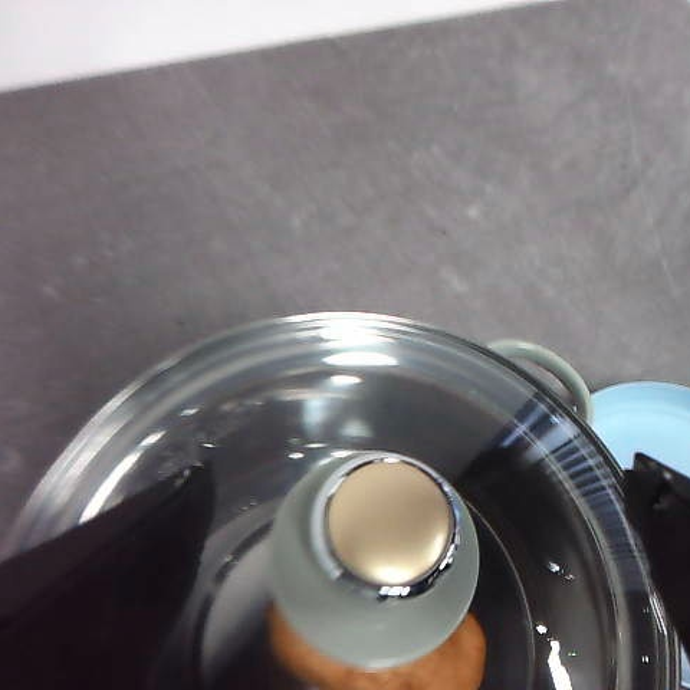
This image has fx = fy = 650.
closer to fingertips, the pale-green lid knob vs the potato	the pale-green lid knob
